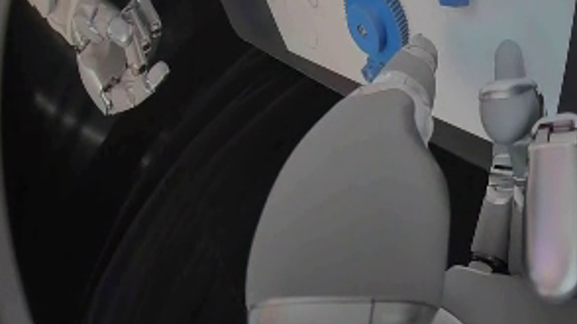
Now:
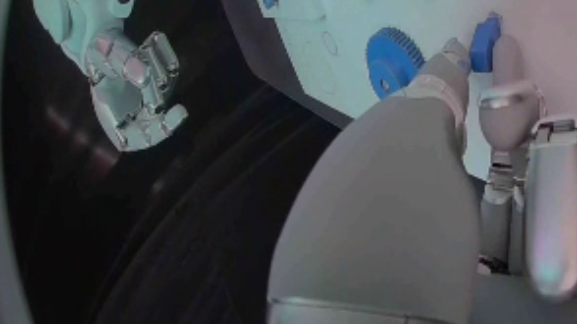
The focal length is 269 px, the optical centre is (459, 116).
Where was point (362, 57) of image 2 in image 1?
[340, 6]
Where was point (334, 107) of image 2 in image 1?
[315, 61]
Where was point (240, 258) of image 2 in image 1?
[226, 220]
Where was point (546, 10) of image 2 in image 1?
out of view
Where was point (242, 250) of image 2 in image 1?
[228, 212]
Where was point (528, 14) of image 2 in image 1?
out of view
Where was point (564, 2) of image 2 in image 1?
out of view
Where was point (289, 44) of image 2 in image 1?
out of view
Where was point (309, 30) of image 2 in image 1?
out of view
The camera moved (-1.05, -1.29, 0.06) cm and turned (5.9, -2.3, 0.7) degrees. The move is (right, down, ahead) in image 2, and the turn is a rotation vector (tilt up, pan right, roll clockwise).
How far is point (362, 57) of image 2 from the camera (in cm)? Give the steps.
Same point in image 1: (340, 6)
Lens distortion: too large to triangulate
Depth ≈ 23.2 cm
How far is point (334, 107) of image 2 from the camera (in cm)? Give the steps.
Same point in image 1: (315, 61)
Lens distortion: too large to triangulate
Depth ≈ 31.8 cm
